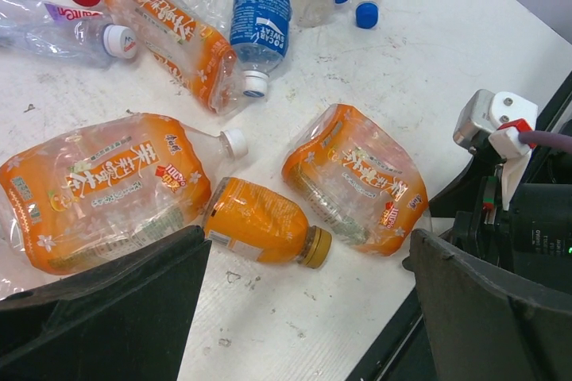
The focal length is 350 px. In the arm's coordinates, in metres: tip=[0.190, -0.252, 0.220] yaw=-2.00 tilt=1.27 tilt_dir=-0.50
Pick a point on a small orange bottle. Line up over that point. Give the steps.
Small orange bottle: at (261, 231)
Going straight down, the gripper lands at: (267, 287)
Gap right in the picture ≈ -0.012 m
Gap up in the picture ≈ 0.042 m
Picture right, in the arm's axes = (cos(yaw), sin(yaw)) = (cos(-2.00), sin(-2.00)) = (-0.416, -0.909)
Picture up, in the arm's axes = (-sin(yaw), cos(yaw)) = (0.909, -0.416)
Move = gap right × picture right + gap up × picture up = -0.012 × (-0.416, -0.909) + 0.042 × (0.909, -0.416) = (0.043, -0.007) m
Goal = tip + move = (0.190, -0.252) + (0.043, -0.007) = (0.233, -0.259) m
Length of the move = √(0.043² + (-0.007)²) = 0.044 m
Lined up before moving (within 0.02 m)? 0.044 ≥ 0.02, so no
